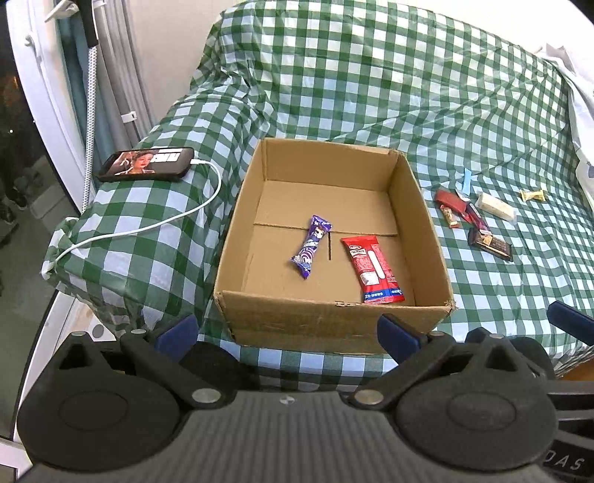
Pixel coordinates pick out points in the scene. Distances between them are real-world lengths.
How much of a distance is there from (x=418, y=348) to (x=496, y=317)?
16.78 inches

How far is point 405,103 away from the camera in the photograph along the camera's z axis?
0.627 meters

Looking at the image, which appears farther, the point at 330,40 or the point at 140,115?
the point at 140,115

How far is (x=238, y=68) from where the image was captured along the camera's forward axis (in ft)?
2.059

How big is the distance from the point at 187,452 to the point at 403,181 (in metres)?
0.509

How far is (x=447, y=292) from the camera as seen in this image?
284 millimetres

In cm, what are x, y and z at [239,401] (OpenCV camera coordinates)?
(-1.2, 3.6, 5.7)

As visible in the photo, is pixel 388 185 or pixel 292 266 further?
pixel 388 185

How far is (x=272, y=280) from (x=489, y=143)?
0.737 meters

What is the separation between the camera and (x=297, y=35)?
56.6cm

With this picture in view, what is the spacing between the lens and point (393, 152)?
47.5 centimetres

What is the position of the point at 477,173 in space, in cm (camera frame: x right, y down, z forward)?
(53.7, -21.1, 63.0)

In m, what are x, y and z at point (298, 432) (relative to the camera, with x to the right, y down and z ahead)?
(0.002, 0.038, 0.047)

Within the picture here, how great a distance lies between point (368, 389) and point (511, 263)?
0.601 metres

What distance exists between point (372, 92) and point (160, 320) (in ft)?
2.336

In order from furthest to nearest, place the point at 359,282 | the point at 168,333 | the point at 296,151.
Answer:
the point at 296,151 → the point at 359,282 → the point at 168,333

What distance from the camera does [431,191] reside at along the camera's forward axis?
589mm

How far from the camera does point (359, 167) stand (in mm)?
512

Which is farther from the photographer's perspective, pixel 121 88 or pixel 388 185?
pixel 121 88

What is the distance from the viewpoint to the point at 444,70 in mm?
557

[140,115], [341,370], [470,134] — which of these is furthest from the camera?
[140,115]

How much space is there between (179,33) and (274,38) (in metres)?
0.399

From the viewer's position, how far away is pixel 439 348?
80 millimetres
